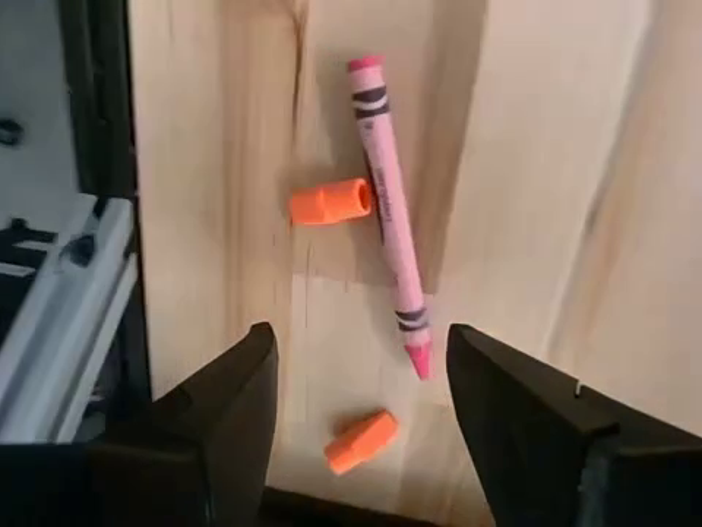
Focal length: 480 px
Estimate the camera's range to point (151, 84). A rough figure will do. 13 centimeters
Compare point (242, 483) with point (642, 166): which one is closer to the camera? Point (242, 483)
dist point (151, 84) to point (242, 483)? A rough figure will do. 11 centimeters
